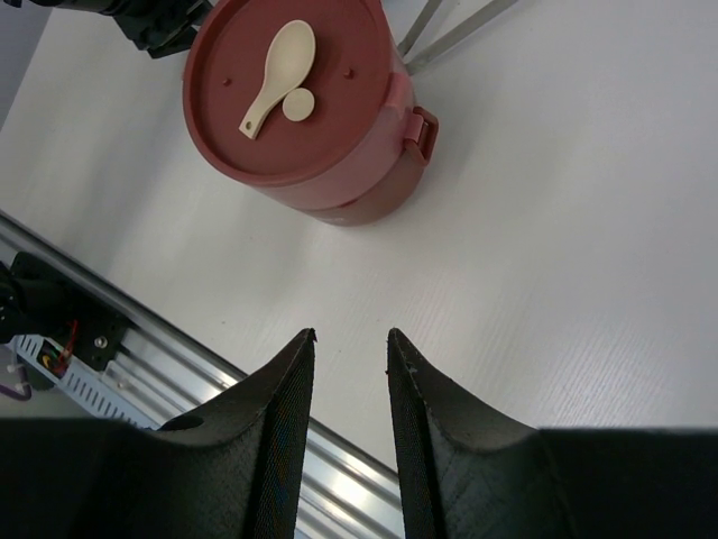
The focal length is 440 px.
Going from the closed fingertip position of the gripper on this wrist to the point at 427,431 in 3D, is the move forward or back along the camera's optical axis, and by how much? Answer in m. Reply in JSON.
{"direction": "back", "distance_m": 0.077}

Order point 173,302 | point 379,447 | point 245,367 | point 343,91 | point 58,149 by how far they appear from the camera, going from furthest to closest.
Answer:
1. point 58,149
2. point 173,302
3. point 245,367
4. point 379,447
5. point 343,91

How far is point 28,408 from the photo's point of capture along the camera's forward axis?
541mm

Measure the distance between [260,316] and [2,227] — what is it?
41.1cm

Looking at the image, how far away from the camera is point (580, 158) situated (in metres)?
0.368

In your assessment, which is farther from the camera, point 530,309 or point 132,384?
point 132,384

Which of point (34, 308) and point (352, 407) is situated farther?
point (34, 308)

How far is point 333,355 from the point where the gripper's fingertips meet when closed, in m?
0.279

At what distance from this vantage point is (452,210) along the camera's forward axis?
0.398 metres

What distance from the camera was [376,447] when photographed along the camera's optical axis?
40.0cm

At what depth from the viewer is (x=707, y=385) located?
325mm

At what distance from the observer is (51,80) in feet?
1.906

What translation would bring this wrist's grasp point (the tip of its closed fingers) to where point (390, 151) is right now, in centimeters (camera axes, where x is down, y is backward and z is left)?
(-10.2, -14.6, -2.5)

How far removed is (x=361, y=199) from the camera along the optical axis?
0.327 metres

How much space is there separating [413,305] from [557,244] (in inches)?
5.24

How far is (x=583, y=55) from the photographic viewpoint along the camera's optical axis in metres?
0.374

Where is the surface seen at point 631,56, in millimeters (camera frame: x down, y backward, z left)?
(-181, -363, -227)

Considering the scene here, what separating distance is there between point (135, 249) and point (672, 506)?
0.557 m

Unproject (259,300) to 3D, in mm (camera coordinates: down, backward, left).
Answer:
(28, -451, 102)

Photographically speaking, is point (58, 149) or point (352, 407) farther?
point (58, 149)

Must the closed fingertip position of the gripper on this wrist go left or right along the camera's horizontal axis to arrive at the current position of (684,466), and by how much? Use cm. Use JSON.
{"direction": "right", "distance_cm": 2.8}

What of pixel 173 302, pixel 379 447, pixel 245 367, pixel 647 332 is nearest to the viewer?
pixel 647 332

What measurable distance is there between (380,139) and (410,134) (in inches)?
1.59

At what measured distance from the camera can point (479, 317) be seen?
15.03 inches

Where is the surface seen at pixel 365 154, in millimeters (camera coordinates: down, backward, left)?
(-74, -272, -4)

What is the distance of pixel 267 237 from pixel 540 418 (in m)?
0.305

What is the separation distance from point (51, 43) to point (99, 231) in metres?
0.286
